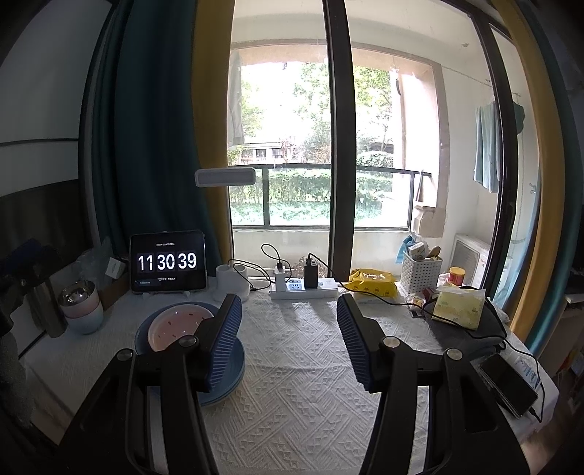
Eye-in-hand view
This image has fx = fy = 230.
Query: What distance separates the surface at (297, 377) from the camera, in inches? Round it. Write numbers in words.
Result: thirteen inches
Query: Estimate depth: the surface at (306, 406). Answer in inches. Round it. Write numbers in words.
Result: eleven inches
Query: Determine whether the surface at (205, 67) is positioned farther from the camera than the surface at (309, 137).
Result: no
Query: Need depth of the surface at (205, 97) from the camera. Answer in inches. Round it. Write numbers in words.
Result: nineteen inches
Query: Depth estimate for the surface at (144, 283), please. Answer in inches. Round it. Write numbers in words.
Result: twenty-two inches
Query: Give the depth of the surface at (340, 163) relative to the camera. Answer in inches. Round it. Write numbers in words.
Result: twenty-six inches
